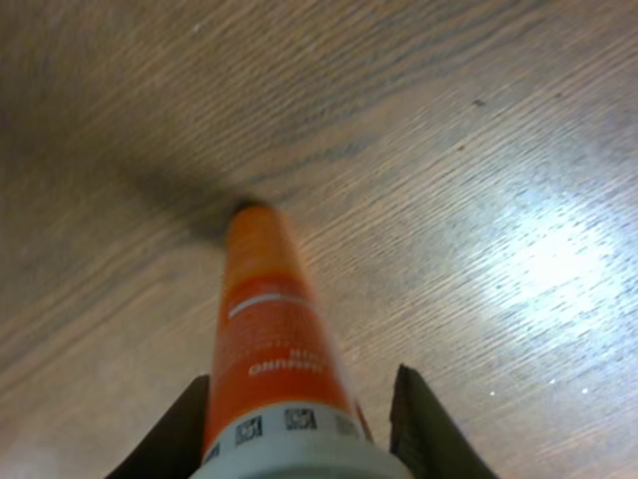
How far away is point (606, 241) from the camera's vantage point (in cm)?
19.6

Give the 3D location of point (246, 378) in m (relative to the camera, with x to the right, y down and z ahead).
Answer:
(-0.013, 0.025, 0.077)

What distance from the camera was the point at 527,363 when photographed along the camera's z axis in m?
0.211

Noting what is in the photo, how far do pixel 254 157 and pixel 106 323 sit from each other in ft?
0.328

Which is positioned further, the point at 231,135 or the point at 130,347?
the point at 130,347

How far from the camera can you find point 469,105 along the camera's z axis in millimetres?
173

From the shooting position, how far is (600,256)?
198 millimetres

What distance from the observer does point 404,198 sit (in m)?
0.182

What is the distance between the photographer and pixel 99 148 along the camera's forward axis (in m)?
0.163

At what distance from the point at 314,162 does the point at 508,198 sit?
0.269 ft

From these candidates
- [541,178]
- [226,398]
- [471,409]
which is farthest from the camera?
[471,409]

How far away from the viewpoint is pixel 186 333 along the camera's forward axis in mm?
190

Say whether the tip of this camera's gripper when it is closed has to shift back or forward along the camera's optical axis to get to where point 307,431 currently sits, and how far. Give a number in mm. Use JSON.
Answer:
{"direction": "back", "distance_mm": 30}

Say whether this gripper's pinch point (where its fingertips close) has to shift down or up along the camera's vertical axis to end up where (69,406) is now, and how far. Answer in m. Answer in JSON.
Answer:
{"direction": "down", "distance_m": 0.046}

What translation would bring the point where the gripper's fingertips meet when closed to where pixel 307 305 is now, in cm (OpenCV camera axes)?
(0.7, -1.8, 1.4)

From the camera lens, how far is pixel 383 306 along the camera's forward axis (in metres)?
0.195

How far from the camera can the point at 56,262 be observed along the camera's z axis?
0.175 metres

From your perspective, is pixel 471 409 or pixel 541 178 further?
pixel 471 409

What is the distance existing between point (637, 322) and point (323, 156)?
0.163 m

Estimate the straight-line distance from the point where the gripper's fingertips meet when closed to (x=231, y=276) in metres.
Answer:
0.044

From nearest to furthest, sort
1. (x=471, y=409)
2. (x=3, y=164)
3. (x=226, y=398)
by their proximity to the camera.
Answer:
1. (x=226, y=398)
2. (x=3, y=164)
3. (x=471, y=409)

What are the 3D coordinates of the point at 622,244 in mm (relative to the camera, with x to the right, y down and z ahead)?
(130, 2, 197)

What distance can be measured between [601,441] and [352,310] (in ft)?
0.481

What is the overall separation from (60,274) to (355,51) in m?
0.153

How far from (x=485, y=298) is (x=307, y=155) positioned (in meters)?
0.102

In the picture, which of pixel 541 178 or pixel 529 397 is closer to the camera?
pixel 541 178

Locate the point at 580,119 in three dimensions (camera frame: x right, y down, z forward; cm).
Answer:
(10.2, -4.7, 17.9)
